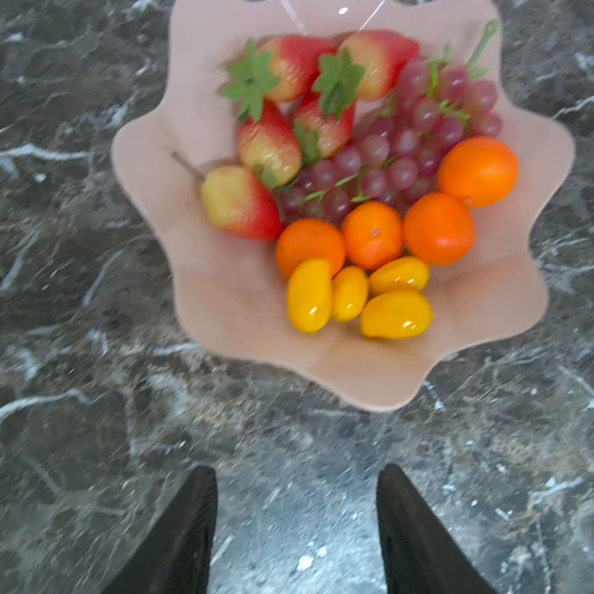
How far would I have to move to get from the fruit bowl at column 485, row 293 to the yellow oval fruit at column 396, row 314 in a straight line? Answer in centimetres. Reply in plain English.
Between the fruit bowl at column 485, row 293 and the yellow oval fruit at column 396, row 314, the distance is 5.7 cm.

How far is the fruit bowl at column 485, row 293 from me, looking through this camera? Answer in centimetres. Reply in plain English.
The range from the camera to the fruit bowl at column 485, row 293 is 19.7 cm.

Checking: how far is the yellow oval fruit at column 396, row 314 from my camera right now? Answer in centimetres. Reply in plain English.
The yellow oval fruit at column 396, row 314 is at a depth of 18.9 cm.

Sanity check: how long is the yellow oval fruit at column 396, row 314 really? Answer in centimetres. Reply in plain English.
The longest measurement of the yellow oval fruit at column 396, row 314 is around 4.0 cm.

